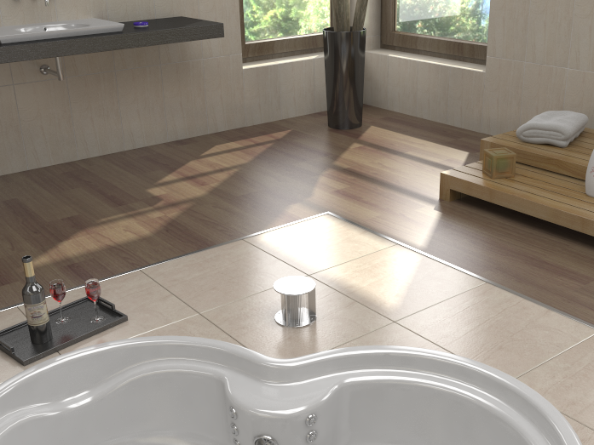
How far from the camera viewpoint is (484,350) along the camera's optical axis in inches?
96.8

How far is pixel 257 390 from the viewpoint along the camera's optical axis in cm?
238

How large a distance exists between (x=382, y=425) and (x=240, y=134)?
9.87ft

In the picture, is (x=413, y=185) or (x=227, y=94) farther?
(x=227, y=94)

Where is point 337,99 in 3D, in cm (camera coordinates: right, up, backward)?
(27, 82, -509)

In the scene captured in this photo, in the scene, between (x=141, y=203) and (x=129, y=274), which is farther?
(x=141, y=203)

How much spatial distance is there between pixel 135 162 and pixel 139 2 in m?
0.96

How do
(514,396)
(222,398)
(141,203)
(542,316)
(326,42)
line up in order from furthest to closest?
1. (326,42)
2. (141,203)
3. (542,316)
4. (222,398)
5. (514,396)

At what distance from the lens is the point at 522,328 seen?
2585 millimetres

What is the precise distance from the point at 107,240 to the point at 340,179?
53.2 inches

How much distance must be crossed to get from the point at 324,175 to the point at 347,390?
1982 millimetres

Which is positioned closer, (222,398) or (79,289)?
(222,398)

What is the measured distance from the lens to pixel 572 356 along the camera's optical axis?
240cm

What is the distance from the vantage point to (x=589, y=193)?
3380mm

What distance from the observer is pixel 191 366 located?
2521 mm

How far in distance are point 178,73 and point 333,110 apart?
1.05 meters

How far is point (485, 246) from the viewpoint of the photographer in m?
3.25

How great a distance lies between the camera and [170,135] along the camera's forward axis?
497 cm

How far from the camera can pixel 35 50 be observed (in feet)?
12.6

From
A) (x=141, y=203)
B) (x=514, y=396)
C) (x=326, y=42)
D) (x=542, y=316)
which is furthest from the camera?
(x=326, y=42)

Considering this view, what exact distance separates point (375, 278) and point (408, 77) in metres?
2.78

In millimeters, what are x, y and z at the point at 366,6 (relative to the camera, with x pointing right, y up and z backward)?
(445, 1390, -4876)

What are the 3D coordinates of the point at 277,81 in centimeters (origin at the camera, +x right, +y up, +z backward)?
(-14, 100, -536)
